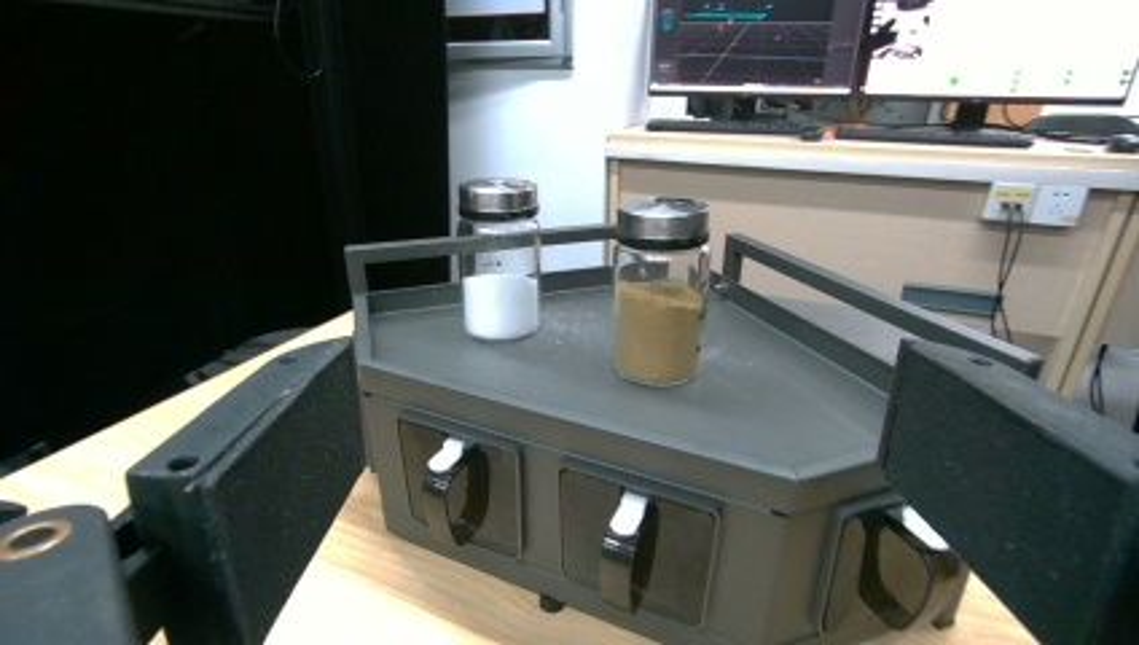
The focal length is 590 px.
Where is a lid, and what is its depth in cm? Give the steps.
Pixel: (492, 197)
Endpoints: (460, 198), (535, 198)
Size in pixels = 535 - 460 = 75 px
Physical size ≈ 5.4 cm
Depth = focal length · physical size / size in pixels = 590 · 5.4 / 75 = 42.5 cm
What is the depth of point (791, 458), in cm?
29.9
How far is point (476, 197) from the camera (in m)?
0.412
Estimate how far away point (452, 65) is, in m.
1.891
